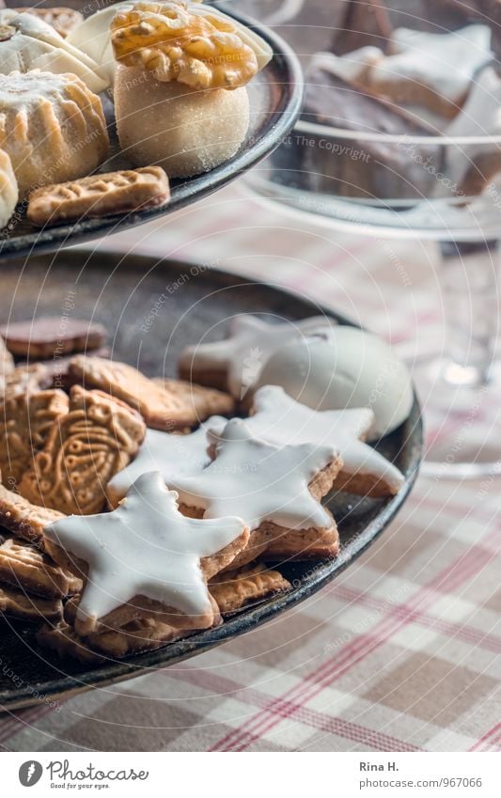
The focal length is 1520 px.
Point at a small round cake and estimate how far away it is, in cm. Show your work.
Position in the image: (177, 122)
Endpoints: (115, 108), (243, 138)
Span in pixels = √((243 − 115)² + (138 − 108)²) = 131 px
Physical span ≈ 3.4 cm
Distance = focal length × physical span ÷ span in pixels = 1520 × 3.4 ÷ 131 = 39.5 cm
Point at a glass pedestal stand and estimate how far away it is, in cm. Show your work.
Position in the image: (463, 367)
Endpoints: (458, 476), (471, 242)
Span in pixels = √((471 − 458)² + (476 − 242)²) = 234 px
Physical span ≈ 9.5 cm
Distance = focal length × physical span ÷ span in pixels = 1520 × 9.5 ÷ 234 = 61.7 cm
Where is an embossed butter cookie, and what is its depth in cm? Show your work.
Position in the image: (84, 453)
Endpoints: (44, 505), (121, 402)
Span in pixels = √((121 − 44)² + (505 − 402)²) = 129 px
Physical span ≈ 3.7 cm
Distance = focal length × physical span ÷ span in pixels = 1520 × 3.7 ÷ 129 = 43.6 cm
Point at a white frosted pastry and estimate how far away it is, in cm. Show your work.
Position in the image: (344, 376)
Endpoints: (271, 355), (412, 395)
Span in pixels = √((412 − 271)² + (395 − 355)²) = 147 px
Physical span ≈ 4.6 cm
Distance = focal length × physical span ÷ span in pixels = 1520 × 4.6 ÷ 147 = 47.6 cm
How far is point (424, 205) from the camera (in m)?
0.519
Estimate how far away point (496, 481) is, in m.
0.556
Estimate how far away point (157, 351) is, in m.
0.515
